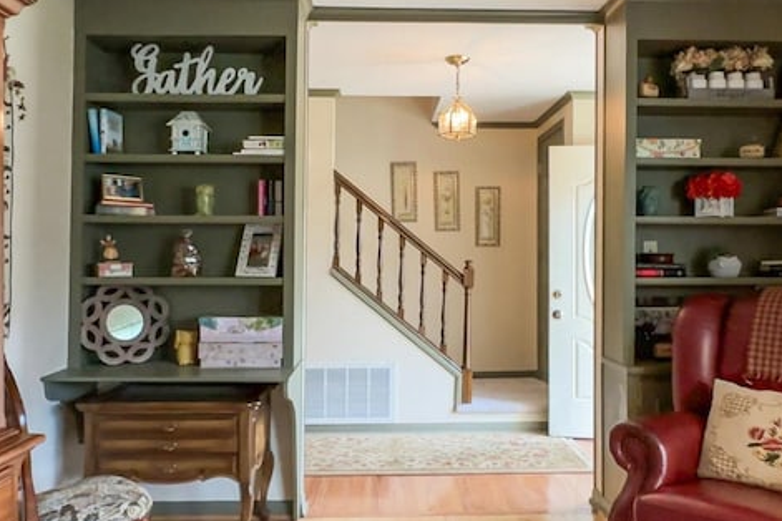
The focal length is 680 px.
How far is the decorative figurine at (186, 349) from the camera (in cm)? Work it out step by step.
Edge pixels: (184, 329), (184, 366)
Real size ≈ 17.6 cm
Apparent size = 366 - 329 = 37 px
Distance = focal length · real size / apparent size = 680 · 17.6 / 37 = 323.5 cm
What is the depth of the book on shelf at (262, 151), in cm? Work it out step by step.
Edge pixels: (234, 151), (284, 152)
Real size ≈ 23.4 cm
Apparent size = √((284 - 234)² + (152 - 151)²) = 50 px
Distance = focal length · real size / apparent size = 680 · 23.4 / 50 = 318.2 cm
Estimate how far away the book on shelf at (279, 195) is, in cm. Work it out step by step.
Edge pixels: (278, 179), (279, 215)
Real size ≈ 17.3 cm
Apparent size = √((279 - 278)² + (215 - 179)²) = 36 px
Distance = focal length · real size / apparent size = 680 · 17.3 / 36 = 326.8 cm
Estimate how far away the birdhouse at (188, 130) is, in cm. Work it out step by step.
Edge pixels: (169, 129), (211, 129)
Real size ≈ 19.9 cm
Apparent size = 211 - 169 = 42 px
Distance = focal length · real size / apparent size = 680 · 19.9 / 42 = 322.2 cm
